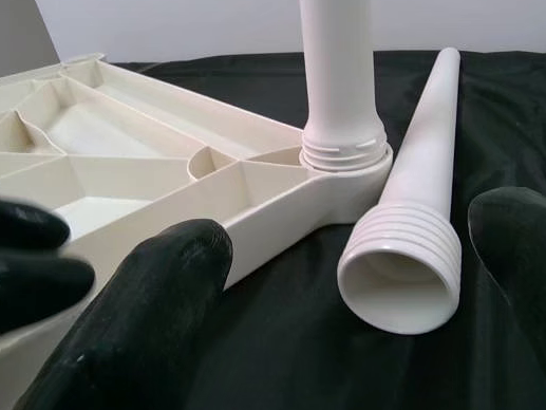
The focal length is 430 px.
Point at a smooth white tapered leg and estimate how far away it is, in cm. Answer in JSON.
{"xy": [345, 136], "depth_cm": 22.8}
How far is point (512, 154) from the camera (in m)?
0.313
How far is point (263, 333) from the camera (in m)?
0.176
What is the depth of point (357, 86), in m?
0.223
